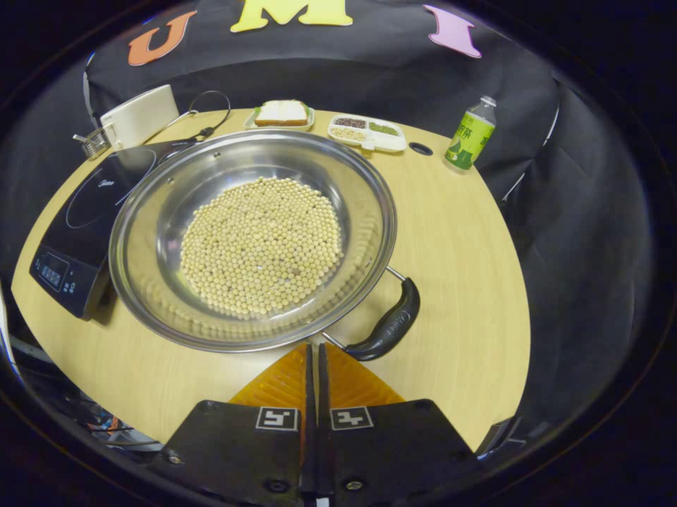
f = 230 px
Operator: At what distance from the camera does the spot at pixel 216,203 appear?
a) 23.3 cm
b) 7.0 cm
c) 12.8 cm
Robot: a
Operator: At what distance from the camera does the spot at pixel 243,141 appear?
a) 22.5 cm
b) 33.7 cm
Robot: a
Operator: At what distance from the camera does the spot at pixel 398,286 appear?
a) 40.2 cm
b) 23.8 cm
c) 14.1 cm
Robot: b
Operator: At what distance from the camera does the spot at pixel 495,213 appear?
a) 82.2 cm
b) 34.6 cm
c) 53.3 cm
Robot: b
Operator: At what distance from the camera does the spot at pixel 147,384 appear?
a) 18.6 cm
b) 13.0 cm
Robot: b
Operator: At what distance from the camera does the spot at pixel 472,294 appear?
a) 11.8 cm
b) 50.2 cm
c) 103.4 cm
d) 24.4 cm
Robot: d
